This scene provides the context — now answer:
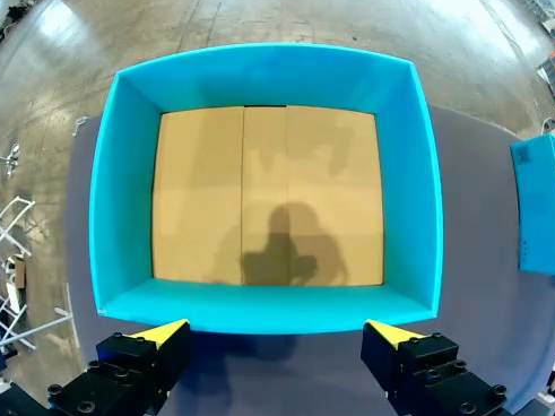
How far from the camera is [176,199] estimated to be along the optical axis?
339 millimetres

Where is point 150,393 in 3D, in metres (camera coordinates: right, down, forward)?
(-0.045, 0.063, 0.055)

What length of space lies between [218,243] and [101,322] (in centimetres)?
29.6

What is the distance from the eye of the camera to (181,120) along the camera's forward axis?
1.154 feet

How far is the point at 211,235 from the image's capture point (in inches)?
13.16

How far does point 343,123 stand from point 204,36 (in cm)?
140.2

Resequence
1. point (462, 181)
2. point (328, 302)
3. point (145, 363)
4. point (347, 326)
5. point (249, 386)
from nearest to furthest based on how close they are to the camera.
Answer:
point (145, 363), point (347, 326), point (328, 302), point (249, 386), point (462, 181)

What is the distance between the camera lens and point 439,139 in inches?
14.11

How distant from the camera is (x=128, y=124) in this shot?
262 mm

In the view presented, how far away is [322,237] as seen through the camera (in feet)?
1.094

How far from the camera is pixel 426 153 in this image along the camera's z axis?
21.8cm

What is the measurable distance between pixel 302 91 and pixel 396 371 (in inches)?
13.27

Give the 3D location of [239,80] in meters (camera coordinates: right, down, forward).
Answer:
(-0.051, -0.173, 0.288)

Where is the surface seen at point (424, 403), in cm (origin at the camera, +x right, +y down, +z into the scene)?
(4.2, 5.4, 4.1)

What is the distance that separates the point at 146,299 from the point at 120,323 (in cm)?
17.5

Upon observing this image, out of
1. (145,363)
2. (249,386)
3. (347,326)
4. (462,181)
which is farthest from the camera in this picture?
(462,181)

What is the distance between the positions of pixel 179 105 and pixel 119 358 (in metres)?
0.371

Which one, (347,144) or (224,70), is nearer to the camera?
(224,70)

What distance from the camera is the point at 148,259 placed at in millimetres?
321

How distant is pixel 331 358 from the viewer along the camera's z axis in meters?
0.318

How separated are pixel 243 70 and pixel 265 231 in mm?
221

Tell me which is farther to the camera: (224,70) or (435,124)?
(435,124)

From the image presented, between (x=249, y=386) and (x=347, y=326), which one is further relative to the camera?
(x=249, y=386)
